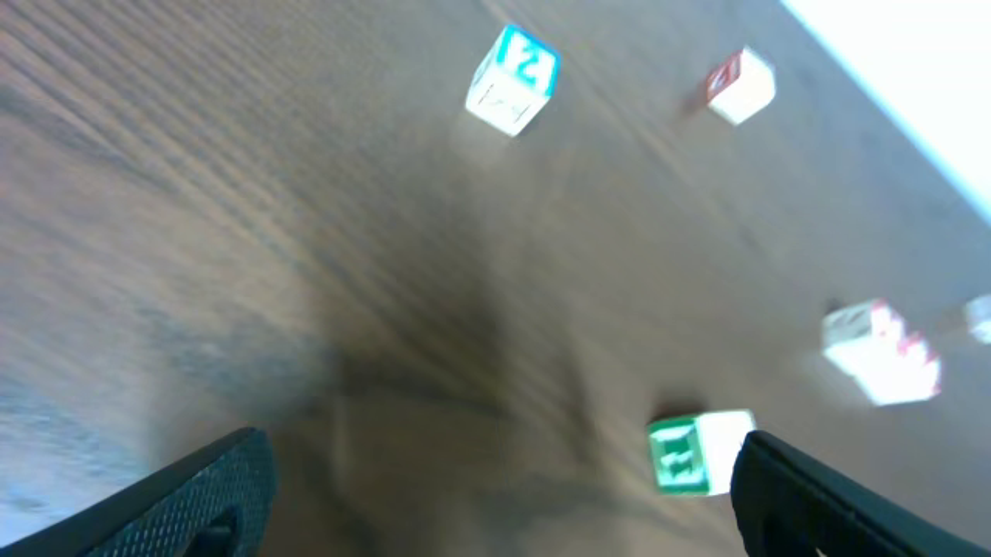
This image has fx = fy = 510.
Scanning upward from the bottom edge of the image, which of the pale cube @ (x=514, y=79) or the red-and-white block @ (x=886, y=356) do you hit first? Answer in JSON.
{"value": "the red-and-white block"}

Suppose the robot spins its wrist half a turn around the camera's viewing axis. Would the pale cube @ (x=514, y=79) then appear right or left of the red-and-white block @ (x=886, y=356)? Answer in JSON.
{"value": "right"}

With left and right reversed by mistake, which of the red-and-white block @ (x=886, y=356) or the pale cube @ (x=514, y=79) would be picked as 'the one on the right'? Answer in JSON.
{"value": "the pale cube"}

Sweeping upward from the bottom border of the picture, would the pale cube @ (x=514, y=79) be reached after the red-and-white block @ (x=886, y=356)? Answer in JSON.
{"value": "yes"}

